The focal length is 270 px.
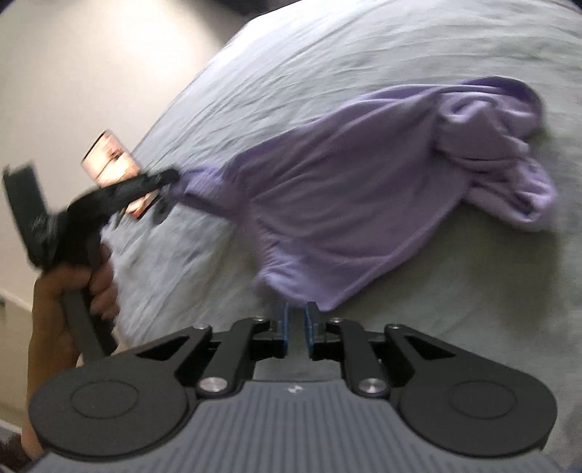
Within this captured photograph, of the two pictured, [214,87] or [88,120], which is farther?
[88,120]

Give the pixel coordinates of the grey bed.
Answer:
(363,43)

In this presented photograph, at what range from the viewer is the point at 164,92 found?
1.573 meters

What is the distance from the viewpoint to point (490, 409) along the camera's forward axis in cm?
4.1

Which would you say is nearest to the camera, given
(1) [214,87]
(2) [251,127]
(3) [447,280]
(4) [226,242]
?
(3) [447,280]

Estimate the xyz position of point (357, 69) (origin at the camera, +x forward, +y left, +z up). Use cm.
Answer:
(31.8, -9.0, 24.3)

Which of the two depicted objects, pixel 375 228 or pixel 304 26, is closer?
pixel 375 228

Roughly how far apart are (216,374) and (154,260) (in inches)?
13.93

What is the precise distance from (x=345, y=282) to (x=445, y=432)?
0.130 metres

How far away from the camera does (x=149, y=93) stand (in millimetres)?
1493

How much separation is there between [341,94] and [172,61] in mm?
1955

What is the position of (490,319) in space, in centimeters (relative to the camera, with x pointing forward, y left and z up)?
(11.3, -10.6, -4.2)

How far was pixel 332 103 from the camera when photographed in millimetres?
301

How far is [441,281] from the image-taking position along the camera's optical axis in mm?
140

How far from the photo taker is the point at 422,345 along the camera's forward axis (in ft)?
0.251

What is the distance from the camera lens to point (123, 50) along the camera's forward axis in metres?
1.239

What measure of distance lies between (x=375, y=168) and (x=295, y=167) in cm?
5.7

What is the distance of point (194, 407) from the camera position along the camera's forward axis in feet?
0.167

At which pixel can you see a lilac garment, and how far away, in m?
(363,189), 0.174 m
